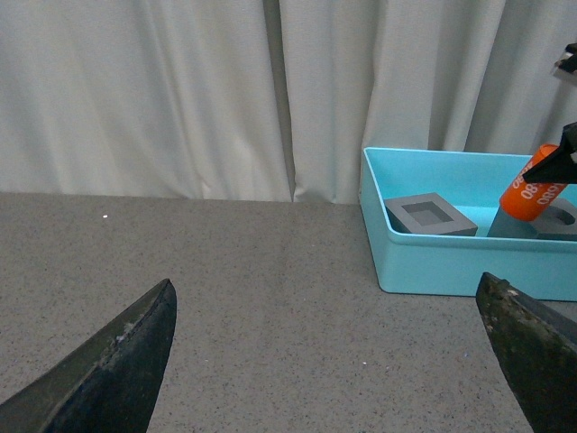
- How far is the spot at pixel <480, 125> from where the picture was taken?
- About 59.2 centimetres from the camera.
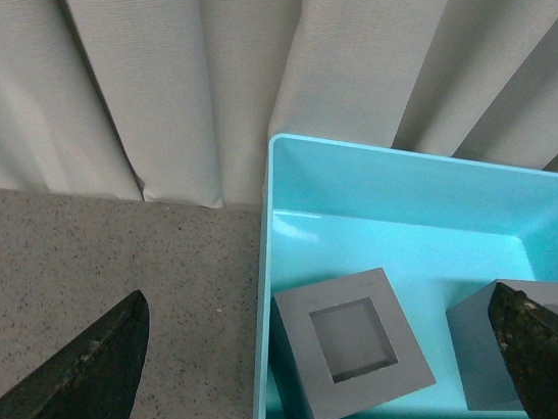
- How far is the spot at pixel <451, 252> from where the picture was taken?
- About 43.5 centimetres from the camera.
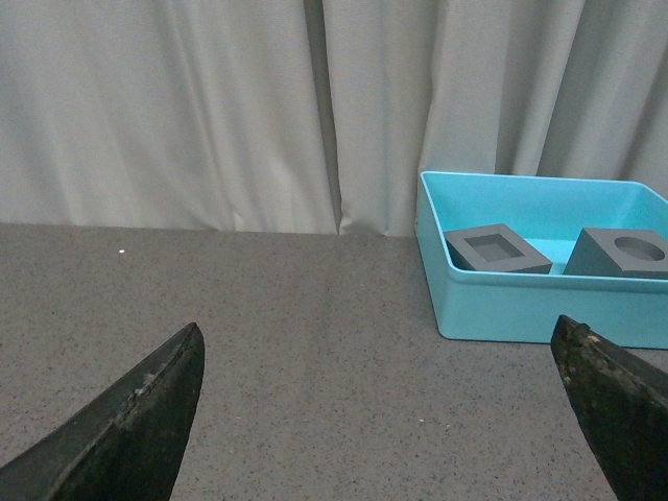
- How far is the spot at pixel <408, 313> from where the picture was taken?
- About 50.1 centimetres from the camera.
